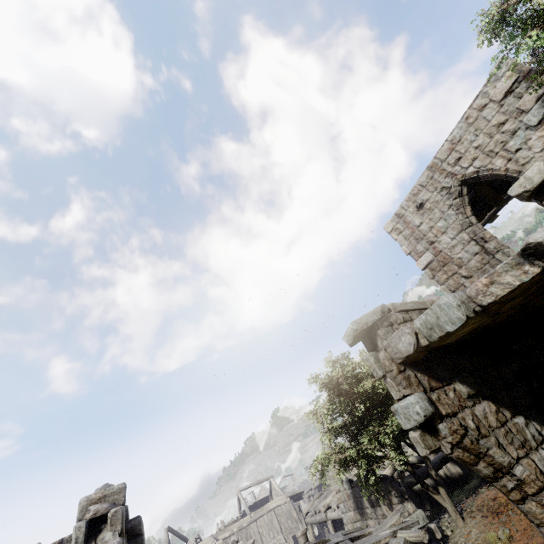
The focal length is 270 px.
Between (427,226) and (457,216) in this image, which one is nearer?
(457,216)

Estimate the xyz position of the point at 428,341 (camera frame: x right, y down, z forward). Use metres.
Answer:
(2.52, 1.11, 4.37)

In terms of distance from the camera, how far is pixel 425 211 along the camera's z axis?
991 centimetres

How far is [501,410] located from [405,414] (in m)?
1.84

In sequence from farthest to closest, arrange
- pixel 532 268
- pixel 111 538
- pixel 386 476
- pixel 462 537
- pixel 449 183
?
pixel 386 476 > pixel 462 537 > pixel 449 183 > pixel 111 538 > pixel 532 268

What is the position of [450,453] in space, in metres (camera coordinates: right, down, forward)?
(2.62, 2.67, 4.00)

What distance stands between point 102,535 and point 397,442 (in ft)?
34.7

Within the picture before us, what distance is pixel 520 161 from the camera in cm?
743

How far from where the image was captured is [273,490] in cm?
3791

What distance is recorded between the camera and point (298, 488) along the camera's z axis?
7400cm

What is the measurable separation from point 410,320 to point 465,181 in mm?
6085

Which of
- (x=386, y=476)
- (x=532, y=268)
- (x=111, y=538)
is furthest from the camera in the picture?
(x=386, y=476)

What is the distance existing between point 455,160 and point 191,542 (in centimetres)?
4459

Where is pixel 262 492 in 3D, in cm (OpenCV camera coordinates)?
(-255, 5763, 7106)

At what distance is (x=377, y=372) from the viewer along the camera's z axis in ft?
15.6

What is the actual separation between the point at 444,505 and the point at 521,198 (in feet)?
41.8

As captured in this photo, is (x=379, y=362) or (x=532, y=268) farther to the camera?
(x=379, y=362)

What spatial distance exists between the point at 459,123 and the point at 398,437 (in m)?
12.0

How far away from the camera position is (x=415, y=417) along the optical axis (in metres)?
4.11

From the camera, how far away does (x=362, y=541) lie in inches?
328

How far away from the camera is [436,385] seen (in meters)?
4.59

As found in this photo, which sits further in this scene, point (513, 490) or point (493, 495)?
point (493, 495)

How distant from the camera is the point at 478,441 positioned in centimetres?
399
